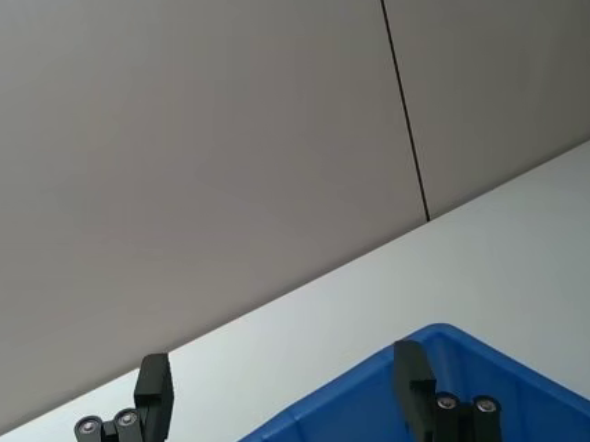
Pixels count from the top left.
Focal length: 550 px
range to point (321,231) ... 63.5 cm.
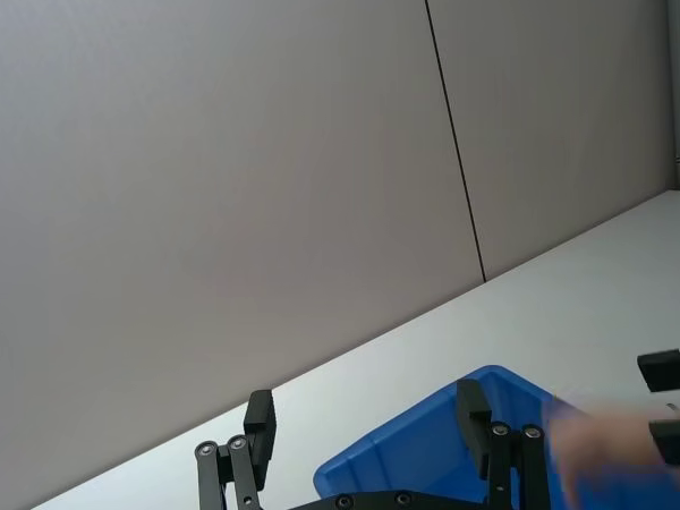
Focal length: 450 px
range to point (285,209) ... 54.2 cm.
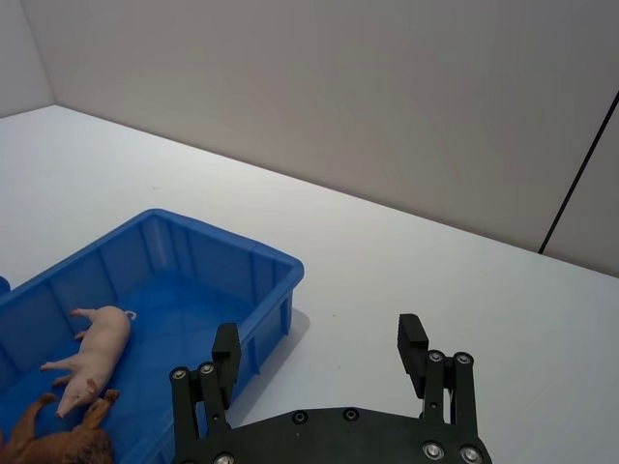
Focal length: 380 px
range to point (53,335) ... 30.9 cm.
